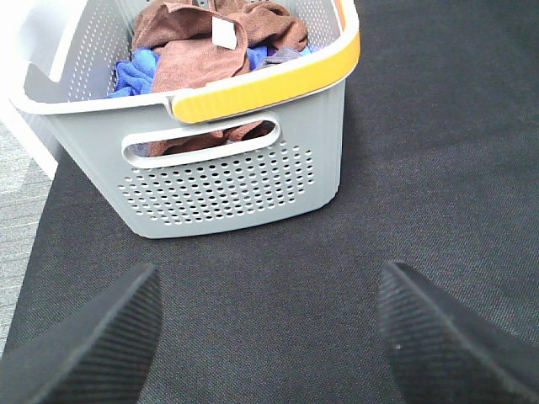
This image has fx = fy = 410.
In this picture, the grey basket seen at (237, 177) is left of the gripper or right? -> To line up with the grey basket seen at (237, 177), the gripper must shift left.
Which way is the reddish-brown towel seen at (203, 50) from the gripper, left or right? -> With the gripper as reference, the reddish-brown towel seen at (203, 50) sits to the left.
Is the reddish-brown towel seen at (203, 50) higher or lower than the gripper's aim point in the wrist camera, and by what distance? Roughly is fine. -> In the gripper frame, the vertical correction needed to align with the reddish-brown towel seen at (203, 50) is 5 centimeters up.
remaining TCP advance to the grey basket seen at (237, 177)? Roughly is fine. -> The gripper's remaining advance to be level with the grey basket seen at (237, 177) is 24 centimeters.
